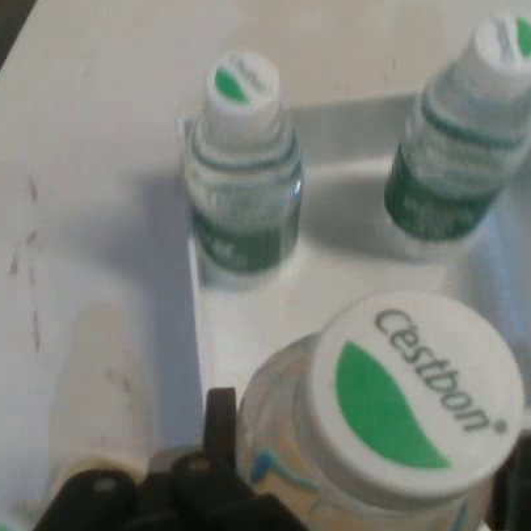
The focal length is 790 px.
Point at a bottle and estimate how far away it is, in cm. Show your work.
Pixel: (243, 172)
Opposite edges: (184, 163), (300, 163)
Size in pixels = 300 − 184 = 116 px
Real size ≈ 5.6 cm
Depth = focal length × real size ÷ size in pixels = 790 × 5.6 ÷ 116 = 38.1 cm
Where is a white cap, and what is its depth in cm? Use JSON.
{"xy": [505, 54], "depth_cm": 33.8}
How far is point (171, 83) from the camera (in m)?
0.558
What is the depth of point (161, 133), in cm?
54.5
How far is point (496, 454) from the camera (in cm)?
12.1
